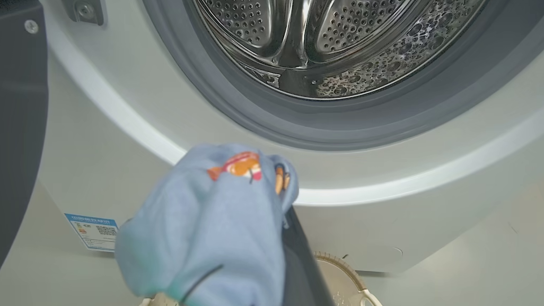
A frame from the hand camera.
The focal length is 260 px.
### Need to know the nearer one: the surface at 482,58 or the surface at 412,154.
the surface at 482,58

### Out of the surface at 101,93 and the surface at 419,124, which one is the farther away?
the surface at 419,124

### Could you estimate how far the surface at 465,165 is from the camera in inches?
11.3 inches

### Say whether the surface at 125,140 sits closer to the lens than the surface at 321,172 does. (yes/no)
yes

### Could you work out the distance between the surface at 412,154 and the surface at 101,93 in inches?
11.8 inches

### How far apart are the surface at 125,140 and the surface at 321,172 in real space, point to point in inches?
7.7 inches

